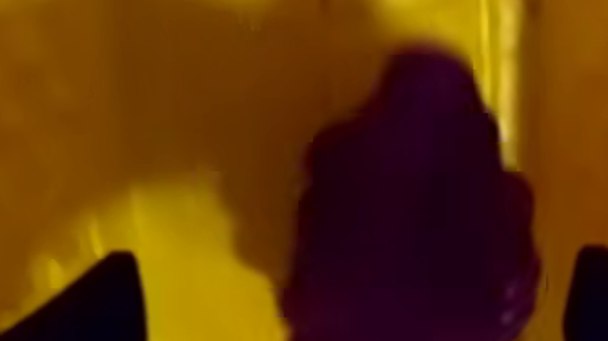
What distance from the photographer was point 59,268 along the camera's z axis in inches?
7.19

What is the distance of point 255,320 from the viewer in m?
0.233

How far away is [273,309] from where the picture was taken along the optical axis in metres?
0.231

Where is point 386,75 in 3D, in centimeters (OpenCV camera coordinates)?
(2.2, -2.5, 18.7)

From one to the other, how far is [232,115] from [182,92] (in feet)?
0.053

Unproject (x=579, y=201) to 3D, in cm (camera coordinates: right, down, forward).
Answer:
(8.1, 1.0, 19.7)

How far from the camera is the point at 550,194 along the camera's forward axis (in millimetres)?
209

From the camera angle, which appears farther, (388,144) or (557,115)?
(557,115)

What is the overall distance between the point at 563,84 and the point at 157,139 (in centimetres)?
12.2

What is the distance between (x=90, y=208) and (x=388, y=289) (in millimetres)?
90

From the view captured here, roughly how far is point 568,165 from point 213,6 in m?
0.114

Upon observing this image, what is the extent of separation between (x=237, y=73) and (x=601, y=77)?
0.104m

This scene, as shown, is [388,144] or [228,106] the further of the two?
[228,106]

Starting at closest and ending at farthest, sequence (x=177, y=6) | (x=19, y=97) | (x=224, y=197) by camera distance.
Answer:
(x=19, y=97)
(x=177, y=6)
(x=224, y=197)

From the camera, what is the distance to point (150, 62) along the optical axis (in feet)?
0.663

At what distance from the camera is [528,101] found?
207 millimetres

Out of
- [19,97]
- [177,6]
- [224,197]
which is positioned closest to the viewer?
[19,97]

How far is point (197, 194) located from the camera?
0.217 meters

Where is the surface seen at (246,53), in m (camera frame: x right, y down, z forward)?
(-0.017, -0.034, 0.202)

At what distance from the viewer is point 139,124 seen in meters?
0.208

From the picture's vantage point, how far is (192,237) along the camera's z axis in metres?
0.223

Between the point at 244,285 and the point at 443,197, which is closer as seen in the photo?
the point at 443,197
